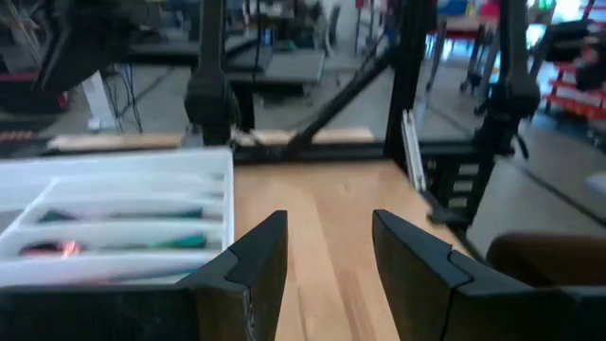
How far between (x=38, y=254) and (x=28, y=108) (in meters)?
3.668

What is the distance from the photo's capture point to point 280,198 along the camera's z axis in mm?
515

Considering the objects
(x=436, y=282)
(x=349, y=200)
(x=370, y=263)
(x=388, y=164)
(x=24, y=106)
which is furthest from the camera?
(x=24, y=106)

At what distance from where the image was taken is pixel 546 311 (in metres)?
0.040

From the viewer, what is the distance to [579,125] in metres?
2.871

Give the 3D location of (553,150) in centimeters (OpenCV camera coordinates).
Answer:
(208.0, -19.6, 254.5)

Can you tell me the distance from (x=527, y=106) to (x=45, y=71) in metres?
0.767

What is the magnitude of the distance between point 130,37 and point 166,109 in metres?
3.211

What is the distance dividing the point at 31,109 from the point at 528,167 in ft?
14.713

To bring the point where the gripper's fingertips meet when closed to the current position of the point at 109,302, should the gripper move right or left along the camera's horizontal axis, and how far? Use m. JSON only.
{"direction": "left", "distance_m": 0.032}

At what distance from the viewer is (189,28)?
1.225m

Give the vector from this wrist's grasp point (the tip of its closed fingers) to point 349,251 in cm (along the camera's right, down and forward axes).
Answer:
(4.9, 8.5, 30.1)

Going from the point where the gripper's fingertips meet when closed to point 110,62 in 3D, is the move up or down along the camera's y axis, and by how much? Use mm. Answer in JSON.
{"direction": "up", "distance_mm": 130}

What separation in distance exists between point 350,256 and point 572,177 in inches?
99.22

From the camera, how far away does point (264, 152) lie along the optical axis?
2.017ft

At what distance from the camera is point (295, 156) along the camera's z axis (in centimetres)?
61.2

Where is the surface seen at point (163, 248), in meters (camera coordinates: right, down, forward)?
(-0.176, 0.093, 0.378)

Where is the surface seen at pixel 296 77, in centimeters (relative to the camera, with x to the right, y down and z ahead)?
(-2.9, -31.6, 100.8)

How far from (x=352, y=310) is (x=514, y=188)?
6.994 ft

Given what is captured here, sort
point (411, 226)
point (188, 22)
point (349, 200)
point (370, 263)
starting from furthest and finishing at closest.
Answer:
point (188, 22) > point (349, 200) > point (370, 263) > point (411, 226)

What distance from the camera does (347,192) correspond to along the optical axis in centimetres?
53.5

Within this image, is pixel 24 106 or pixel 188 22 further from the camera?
pixel 24 106

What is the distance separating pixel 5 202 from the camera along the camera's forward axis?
457 millimetres

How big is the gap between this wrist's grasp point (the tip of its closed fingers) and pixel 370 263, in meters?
0.307

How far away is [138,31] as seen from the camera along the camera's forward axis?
302mm

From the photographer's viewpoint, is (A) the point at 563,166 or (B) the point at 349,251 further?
(A) the point at 563,166

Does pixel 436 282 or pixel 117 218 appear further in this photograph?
pixel 117 218
